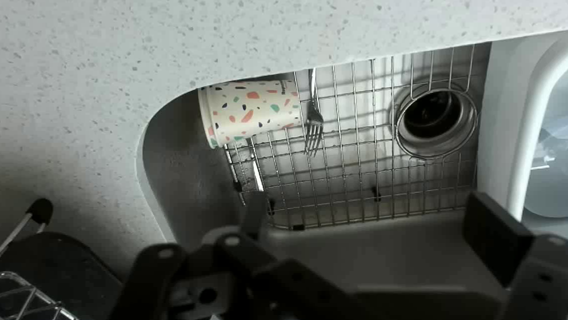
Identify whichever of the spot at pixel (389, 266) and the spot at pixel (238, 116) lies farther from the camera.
The more distant is the spot at pixel (389, 266).
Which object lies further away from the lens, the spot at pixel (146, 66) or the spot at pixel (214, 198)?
Probably the spot at pixel (214, 198).
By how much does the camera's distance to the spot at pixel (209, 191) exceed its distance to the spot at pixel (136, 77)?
My estimate is 22.3 centimeters.
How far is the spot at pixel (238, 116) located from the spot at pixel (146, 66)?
18.1 centimeters
